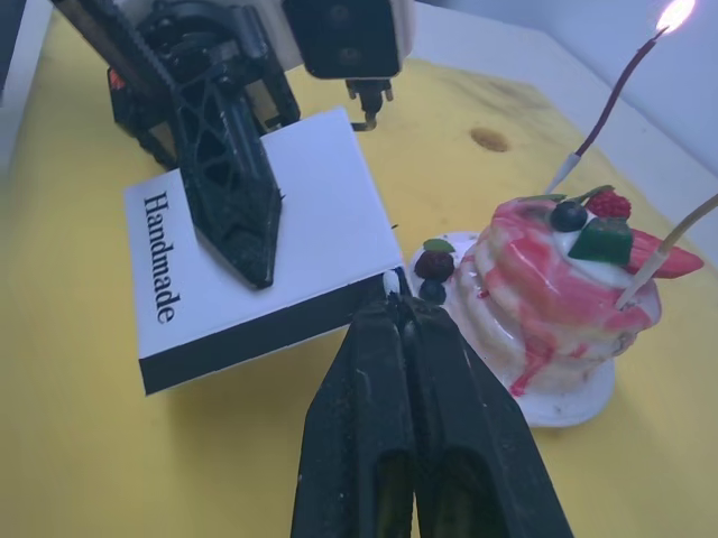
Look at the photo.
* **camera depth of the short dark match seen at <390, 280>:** 12 cm
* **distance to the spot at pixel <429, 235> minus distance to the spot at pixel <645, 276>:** 11 cm
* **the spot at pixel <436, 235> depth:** 28 cm
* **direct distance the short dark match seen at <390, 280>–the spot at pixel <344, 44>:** 11 cm
